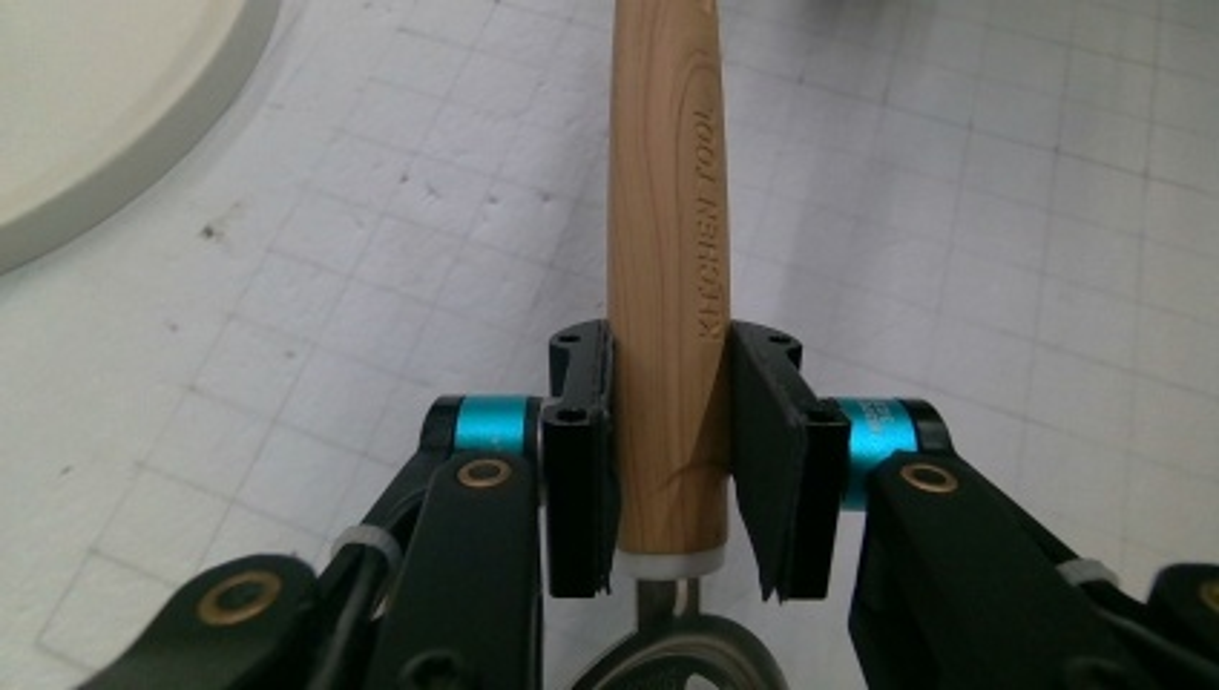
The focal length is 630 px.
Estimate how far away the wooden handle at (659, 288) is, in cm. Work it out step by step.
Physical span ≈ 1.7 cm
Edge pixels: (610, 288), (728, 288)
Span in the image = 728 - 610 = 118 px
Depth = focal length · physical span / span in the image = 630 · 1.7 / 118 = 9.1 cm
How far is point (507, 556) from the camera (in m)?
0.06
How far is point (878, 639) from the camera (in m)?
0.07
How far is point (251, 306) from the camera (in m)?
0.16
